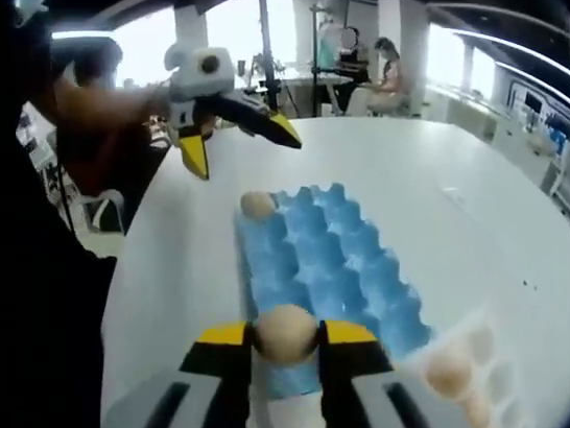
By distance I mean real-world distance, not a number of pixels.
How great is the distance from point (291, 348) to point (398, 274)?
0.492 ft

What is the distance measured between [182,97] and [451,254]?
0.398 m

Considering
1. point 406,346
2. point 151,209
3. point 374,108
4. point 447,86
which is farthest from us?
point 447,86

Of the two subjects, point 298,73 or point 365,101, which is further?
point 298,73

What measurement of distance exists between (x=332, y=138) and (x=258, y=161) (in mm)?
214

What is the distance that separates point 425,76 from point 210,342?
15.732 feet

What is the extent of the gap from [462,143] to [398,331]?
2.513ft

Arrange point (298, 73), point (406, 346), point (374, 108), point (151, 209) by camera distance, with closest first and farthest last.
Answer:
point (406, 346) < point (151, 209) < point (374, 108) < point (298, 73)

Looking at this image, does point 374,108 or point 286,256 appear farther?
point 374,108

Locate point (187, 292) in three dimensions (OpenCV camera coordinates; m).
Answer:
(-0.109, 0.088, 0.217)

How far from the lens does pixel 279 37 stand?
9.835ft

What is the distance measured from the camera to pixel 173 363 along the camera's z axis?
0.154 meters

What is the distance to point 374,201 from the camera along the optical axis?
32.4cm

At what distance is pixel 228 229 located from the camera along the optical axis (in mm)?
293

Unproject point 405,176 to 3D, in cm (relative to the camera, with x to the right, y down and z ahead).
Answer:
(23.5, -7.4, 37.9)

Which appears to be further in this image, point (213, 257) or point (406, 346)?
point (213, 257)

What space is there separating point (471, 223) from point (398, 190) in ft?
0.493

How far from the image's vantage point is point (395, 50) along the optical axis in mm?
1586

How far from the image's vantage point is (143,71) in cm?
233.7

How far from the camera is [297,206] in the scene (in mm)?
285

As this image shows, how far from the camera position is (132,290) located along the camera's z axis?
0.215 m

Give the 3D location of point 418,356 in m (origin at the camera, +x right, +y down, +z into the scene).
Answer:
(0.107, 0.113, 0.123)

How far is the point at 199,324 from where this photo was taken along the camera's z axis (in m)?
0.189
